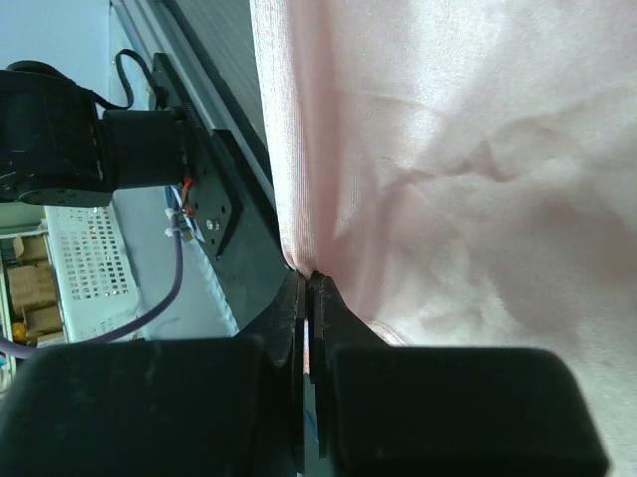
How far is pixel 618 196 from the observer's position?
101 millimetres

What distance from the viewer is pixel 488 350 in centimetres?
3.3

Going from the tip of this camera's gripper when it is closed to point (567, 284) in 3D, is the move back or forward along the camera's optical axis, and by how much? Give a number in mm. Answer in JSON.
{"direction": "back", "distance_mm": 33}

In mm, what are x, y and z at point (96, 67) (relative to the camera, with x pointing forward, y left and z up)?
(552, 321, 245)

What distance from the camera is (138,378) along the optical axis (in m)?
0.032

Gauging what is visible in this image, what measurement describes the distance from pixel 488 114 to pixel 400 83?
0.041 meters

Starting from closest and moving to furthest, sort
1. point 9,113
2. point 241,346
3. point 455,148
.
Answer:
point 241,346
point 455,148
point 9,113

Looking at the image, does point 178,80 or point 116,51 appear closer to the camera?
point 178,80

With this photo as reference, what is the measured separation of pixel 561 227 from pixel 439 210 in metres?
0.044

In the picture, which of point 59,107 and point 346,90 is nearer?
point 346,90

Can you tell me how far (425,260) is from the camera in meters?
0.161

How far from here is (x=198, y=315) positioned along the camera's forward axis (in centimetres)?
40.8

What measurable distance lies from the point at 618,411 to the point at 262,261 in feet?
0.681

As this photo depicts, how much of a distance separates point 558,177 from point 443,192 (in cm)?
4.1

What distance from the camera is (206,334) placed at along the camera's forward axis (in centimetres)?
39.6

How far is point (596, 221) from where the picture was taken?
10.6cm

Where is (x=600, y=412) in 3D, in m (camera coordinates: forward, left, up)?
(0.115, -0.083, -0.052)

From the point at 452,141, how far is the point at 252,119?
15.4cm

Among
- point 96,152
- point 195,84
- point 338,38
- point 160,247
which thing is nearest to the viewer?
point 338,38

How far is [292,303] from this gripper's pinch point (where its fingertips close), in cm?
4.0

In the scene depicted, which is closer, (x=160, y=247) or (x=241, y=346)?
(x=241, y=346)

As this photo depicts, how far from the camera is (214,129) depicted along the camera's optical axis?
11.93 inches

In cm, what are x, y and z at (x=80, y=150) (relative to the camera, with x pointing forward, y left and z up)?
(26.4, 16.4, 6.0)

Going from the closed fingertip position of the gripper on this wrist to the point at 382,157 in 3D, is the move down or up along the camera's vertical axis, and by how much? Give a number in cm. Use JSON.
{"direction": "up", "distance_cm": 5.2}

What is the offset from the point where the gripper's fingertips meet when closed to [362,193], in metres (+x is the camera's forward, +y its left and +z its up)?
(0.025, -0.022, 0.038)

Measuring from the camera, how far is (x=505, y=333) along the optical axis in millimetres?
138

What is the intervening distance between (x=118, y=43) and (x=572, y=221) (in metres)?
0.570
